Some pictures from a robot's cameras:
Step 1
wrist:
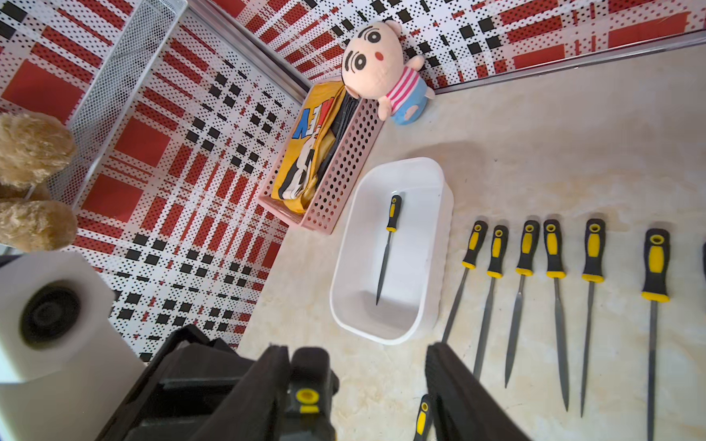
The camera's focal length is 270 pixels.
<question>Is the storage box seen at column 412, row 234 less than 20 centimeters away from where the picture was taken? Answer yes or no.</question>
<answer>no</answer>
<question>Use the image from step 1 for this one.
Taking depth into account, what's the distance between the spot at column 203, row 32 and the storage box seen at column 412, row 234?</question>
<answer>The storage box seen at column 412, row 234 lies at a distance from the spot at column 203, row 32 of about 59.2 centimeters.</answer>
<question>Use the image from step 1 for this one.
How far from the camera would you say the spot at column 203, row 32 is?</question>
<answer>The z-distance from the camera to the spot at column 203, row 32 is 56.8 centimeters.</answer>
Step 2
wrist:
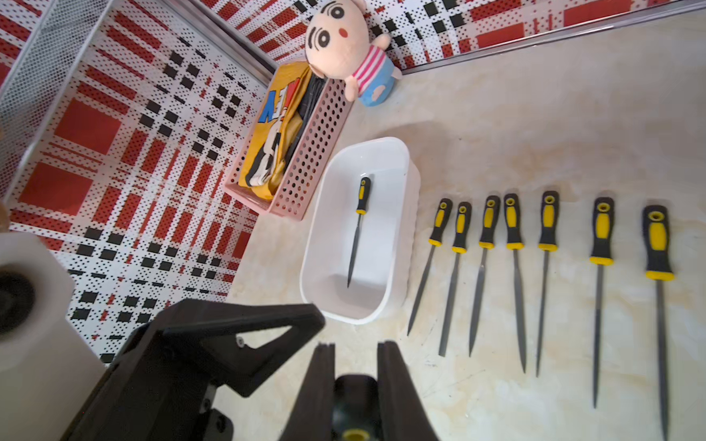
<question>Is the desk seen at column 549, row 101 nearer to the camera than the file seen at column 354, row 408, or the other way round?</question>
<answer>Of the file seen at column 354, row 408 and the desk seen at column 549, row 101, the lower depth value goes to the file.</answer>
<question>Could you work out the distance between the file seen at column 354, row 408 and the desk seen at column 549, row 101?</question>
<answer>The desk seen at column 549, row 101 lies at a distance from the file seen at column 354, row 408 of about 40.7 centimeters.</answer>
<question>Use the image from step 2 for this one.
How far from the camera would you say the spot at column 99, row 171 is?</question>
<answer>The z-distance from the camera to the spot at column 99, row 171 is 50.3 centimeters.</answer>
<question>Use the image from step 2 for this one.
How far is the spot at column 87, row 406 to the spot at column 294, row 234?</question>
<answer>The estimated distance from the spot at column 294, row 234 to the spot at column 87, row 406 is 46.1 centimeters.</answer>
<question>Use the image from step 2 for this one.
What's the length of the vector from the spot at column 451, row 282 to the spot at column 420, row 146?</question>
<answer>The distance separating the spot at column 451, row 282 and the spot at column 420, row 146 is roughly 21.0 centimeters.</answer>
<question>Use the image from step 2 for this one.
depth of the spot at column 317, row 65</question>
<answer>The spot at column 317, row 65 appears at a camera distance of 44.8 centimeters.</answer>
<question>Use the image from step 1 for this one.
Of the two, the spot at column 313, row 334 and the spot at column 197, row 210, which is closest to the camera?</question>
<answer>Between the spot at column 313, row 334 and the spot at column 197, row 210, the one more in the foreground is the spot at column 313, row 334.</answer>
